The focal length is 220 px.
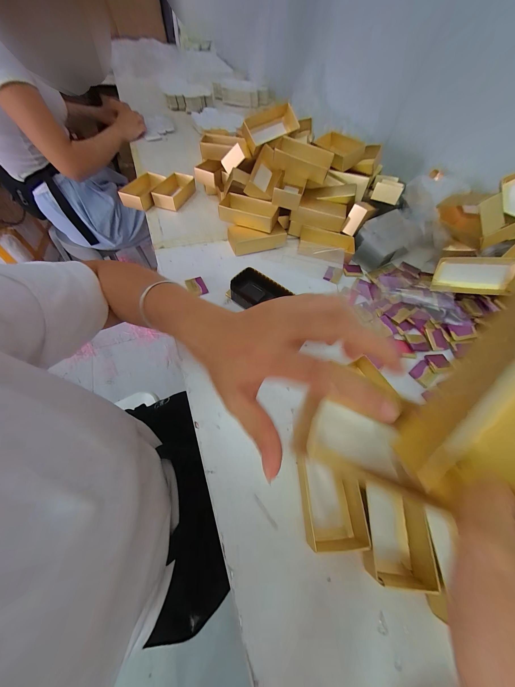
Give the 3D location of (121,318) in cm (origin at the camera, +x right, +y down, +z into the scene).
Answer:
(-16.7, -3.1, 26.9)

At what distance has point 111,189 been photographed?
0.803 metres

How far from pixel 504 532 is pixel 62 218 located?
1139 mm

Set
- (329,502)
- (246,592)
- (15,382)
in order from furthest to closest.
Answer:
(329,502), (246,592), (15,382)

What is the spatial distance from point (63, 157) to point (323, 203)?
0.708 meters

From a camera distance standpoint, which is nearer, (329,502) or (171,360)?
(329,502)

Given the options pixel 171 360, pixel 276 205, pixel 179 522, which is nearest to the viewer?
pixel 179 522

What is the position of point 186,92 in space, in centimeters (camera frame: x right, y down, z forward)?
(-32.6, -114.9, 100.7)

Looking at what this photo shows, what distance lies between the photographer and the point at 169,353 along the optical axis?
43.68 inches

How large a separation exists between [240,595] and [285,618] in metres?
0.046

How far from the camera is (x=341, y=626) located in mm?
208

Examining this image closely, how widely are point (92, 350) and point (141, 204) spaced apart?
899mm

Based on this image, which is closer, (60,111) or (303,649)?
(303,649)

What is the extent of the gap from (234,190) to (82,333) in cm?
42.0

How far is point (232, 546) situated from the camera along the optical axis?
23.0 cm

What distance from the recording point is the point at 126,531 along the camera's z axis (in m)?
0.230

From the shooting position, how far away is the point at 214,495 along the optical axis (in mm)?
251

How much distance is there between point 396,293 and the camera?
0.429m

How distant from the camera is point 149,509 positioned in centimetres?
26.9

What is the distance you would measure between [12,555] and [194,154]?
101.4cm

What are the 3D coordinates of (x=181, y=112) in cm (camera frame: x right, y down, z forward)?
(-31.1, -94.0, 89.5)

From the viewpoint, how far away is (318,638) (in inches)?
8.01
